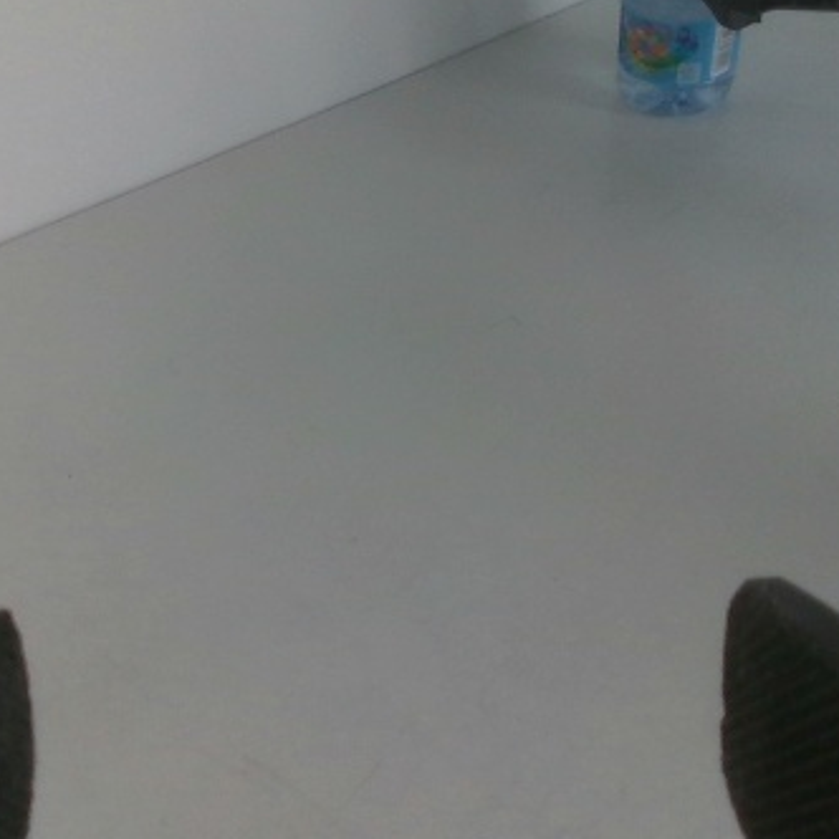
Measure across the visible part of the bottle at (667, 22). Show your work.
Physical size ≈ 5.2 cm
Edges: (620, 22), (716, 22)
Size in the image = 716 - 620 = 96 px
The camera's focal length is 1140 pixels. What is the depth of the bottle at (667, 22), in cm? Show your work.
Distance from the camera = focal length * physical size / size in the image = 1140 * 5.2 / 96 = 61.8 cm
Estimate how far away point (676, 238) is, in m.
0.579
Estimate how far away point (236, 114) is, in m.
0.654
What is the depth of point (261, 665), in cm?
43.6
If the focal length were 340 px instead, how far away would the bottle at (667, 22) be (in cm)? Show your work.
Distance from the camera = focal length * physical size / size in the image = 340 * 5.2 / 96 = 18.4 cm
